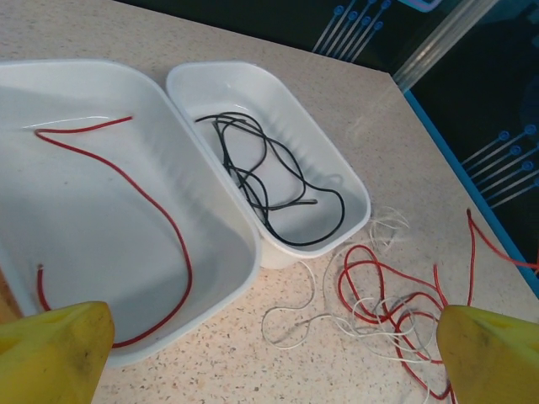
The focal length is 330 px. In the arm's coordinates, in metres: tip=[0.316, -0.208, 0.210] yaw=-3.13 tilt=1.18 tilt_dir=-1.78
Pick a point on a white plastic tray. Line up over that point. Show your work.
White plastic tray: pixel (73, 219)
Going straight down, the gripper lands at: (143, 396)
Error right in the picture ≈ -0.087 m
Error up in the picture ≈ 0.122 m
Picture right, in the arm's axes = (cos(yaw), sin(yaw)) = (cos(-3.13), sin(-3.13)) = (-1.000, -0.012)
Picture up, in the arm's axes = (-sin(yaw), cos(yaw)) = (0.012, -1.000)
Move = error right * picture right + error up * picture up = -0.087 * (-1.000, -0.012) + 0.122 * (0.012, -1.000) = (0.088, -0.121) m
New position = tip + move = (0.316, -0.208) + (0.088, -0.121) = (0.404, -0.329) m
Length of the move = sqrt(0.088^2 + (-0.121)^2) = 0.150 m
Lined up to begin with (within 0.02 m)? 0.150 >= 0.02, so no
